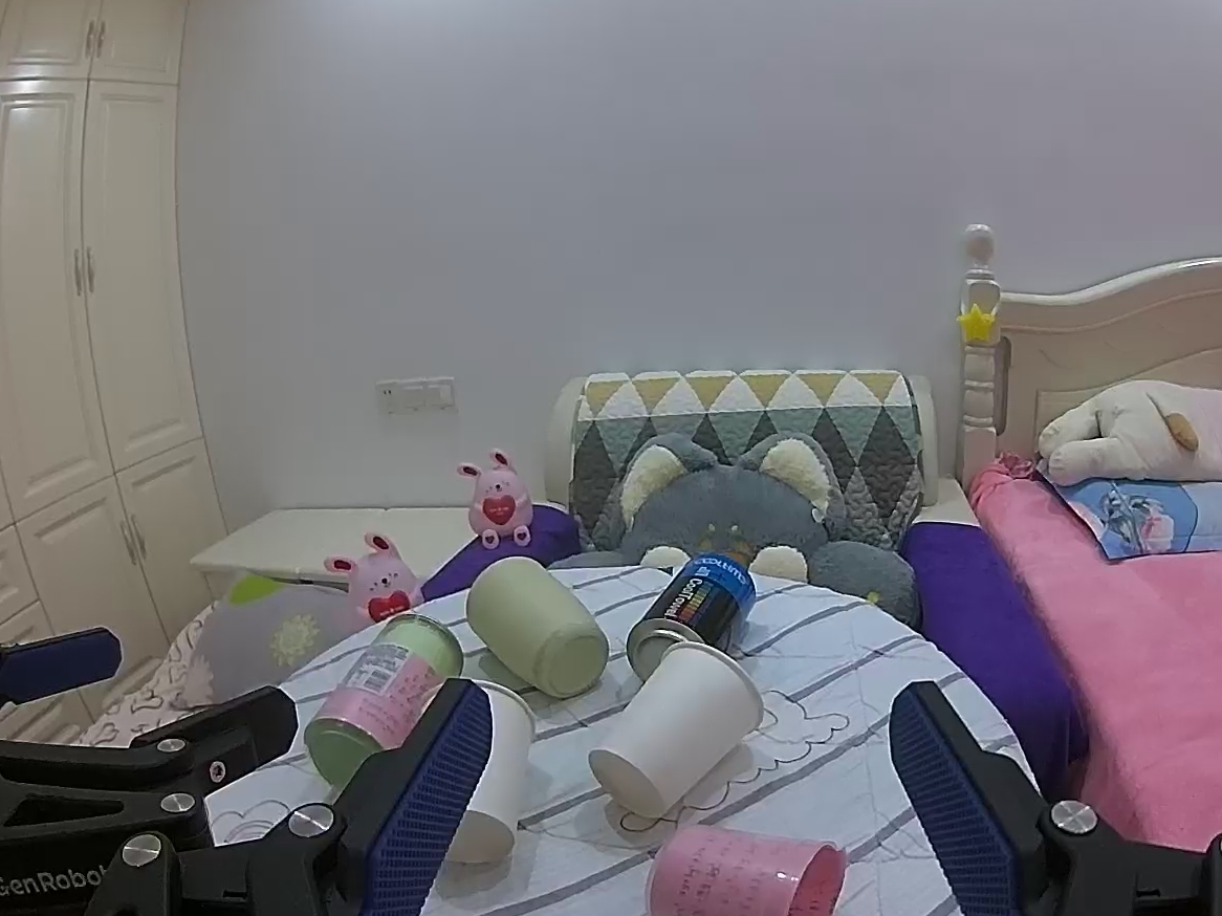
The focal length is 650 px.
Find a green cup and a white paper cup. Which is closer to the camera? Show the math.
Green cup: pixel (539, 630), depth ≈ 42.3 cm
White paper cup: pixel (690, 715), depth ≈ 33.1 cm
Compare the depths: 33.1 < 42.3
Closer: white paper cup
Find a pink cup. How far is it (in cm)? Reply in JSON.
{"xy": [754, 899], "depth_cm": 21.6}
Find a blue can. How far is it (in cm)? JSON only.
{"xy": [713, 592], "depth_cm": 45.1}
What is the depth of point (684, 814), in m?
0.325
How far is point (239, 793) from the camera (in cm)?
31.8
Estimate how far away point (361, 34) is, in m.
1.090
